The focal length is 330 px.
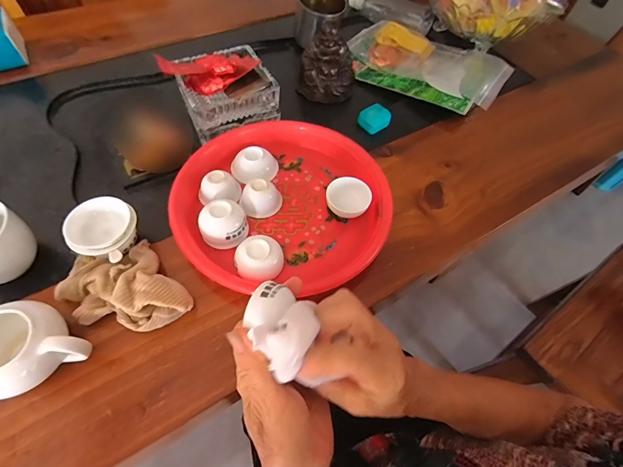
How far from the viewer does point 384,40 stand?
609mm

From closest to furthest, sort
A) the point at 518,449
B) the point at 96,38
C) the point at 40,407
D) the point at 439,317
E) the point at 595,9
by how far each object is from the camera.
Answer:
the point at 518,449
the point at 40,407
the point at 96,38
the point at 439,317
the point at 595,9

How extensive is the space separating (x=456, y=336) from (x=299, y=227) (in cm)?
94.5

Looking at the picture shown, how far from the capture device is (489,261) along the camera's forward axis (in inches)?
50.72

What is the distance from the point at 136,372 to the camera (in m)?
0.308

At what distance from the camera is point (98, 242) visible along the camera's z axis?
347mm

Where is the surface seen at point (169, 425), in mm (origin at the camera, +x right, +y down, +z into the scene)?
(-125, 169, 289)

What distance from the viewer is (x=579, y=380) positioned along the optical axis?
63.9 centimetres

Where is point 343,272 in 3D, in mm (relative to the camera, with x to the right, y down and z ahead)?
(34, 41, 352)

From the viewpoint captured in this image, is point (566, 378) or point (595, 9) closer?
point (566, 378)

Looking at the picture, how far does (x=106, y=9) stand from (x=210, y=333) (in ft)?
2.290

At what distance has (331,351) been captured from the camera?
211mm

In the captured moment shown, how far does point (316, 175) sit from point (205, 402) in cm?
29.2

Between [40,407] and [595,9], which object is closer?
[40,407]

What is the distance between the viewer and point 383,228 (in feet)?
1.243

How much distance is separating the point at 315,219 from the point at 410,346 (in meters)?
0.826

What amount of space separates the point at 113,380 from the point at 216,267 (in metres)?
0.137

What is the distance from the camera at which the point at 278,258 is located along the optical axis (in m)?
0.362

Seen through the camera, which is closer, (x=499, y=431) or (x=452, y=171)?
(x=499, y=431)

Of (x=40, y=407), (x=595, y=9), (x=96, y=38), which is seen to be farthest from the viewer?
(x=595, y=9)

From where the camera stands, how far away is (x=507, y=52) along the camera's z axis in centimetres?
63.6

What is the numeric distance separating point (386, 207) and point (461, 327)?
0.928 metres

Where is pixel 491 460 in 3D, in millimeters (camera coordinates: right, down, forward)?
(147, 185, 268)
